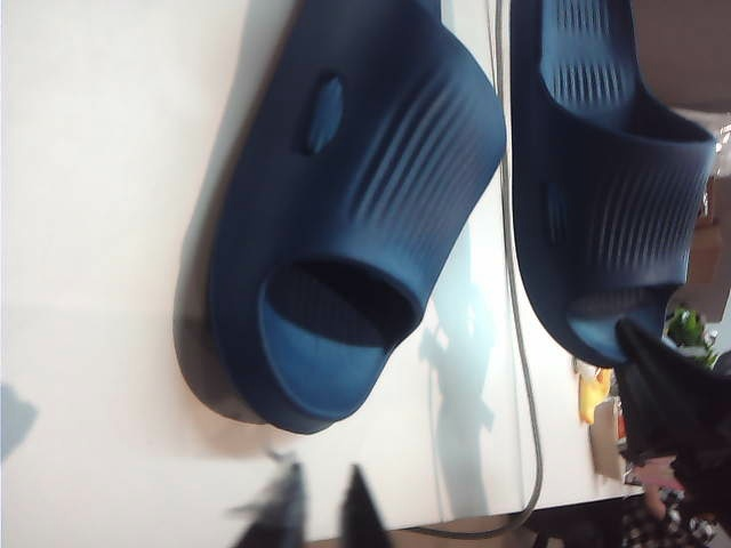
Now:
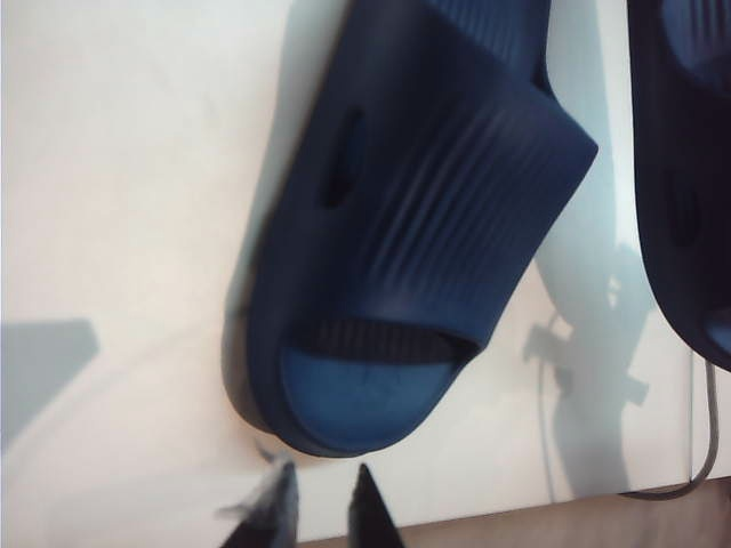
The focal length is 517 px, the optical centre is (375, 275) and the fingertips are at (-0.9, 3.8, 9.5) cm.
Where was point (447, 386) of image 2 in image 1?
[381, 368]
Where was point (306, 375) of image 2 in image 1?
[276, 330]
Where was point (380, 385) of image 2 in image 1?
[330, 357]
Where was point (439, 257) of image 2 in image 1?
[408, 212]
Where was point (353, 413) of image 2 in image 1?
[313, 380]
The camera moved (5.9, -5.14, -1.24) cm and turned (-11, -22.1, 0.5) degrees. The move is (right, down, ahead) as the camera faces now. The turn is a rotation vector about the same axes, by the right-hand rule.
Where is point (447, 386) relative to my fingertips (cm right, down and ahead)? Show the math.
In image 1: (381, 368)
Lens distortion: small
Corrected for the turn = (381, 368) rotated by (11, 22.1, -0.5) degrees = (591, 269)
Disparity in x = 591 - 447 = 144 px
Pixels from centre = 591 - 375 = 216 px
Depth = (focal length × move right - pixels from centre × move ahead) / disparity = (517 × 5.9 - 216 × (-1.24)) / 144 = (3050.3 - (-267.84)) / 144 = 3318.14 / 144 = 23.0 cm
Right of the camera = (x - centre x) × depth / focal length = (447 - 375) × 23.0 / 517 = 3.2 cm
Down from the camera = (y - centre y) × depth / focal length = (386 - 275) × 23.0 / 517 = 4.9 cm
Offset = (right, down, depth) - fingertips = (3.2, 4.9, 23.0) - (-0.9, 3.8, 9.5) = (4.1, 1.1, 13.5) cm
Is that point where the fingertips would close? no
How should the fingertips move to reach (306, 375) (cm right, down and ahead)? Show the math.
In image 1: (276, 330)
Lens distortion: small
Corrected for the turn = (276, 330) rotated by (11, 22.1, -0.5) degrees = (479, 229)
Disparity in x = 479 - 306 = 173 px
Pixels from centre = 479 - 375 = 104 px
Depth = (focal length × move right - pixels from centre × move ahead) / disparity = (517 × 5.9 - 104 × (-1.24)) / 173 = (3050.3 - (-128.96)) / 173 = 3179.26 / 173 = 18.4 cm
Right of the camera = (x - centre x) × depth / focal length = (306 - 375) × 18.4 / 517 = -2.5 cm
Down from the camera = (y - centre y) × depth / focal length = (375 - 275) × 18.4 / 517 = 3.6 cm
Offset = (right, down, depth) - fingertips = (-2.5, 3.6, 18.4) - (-0.9, 3.8, 9.5) = (-1.6, -0.2, 8.9) cm
Is that point where the fingertips would close? no
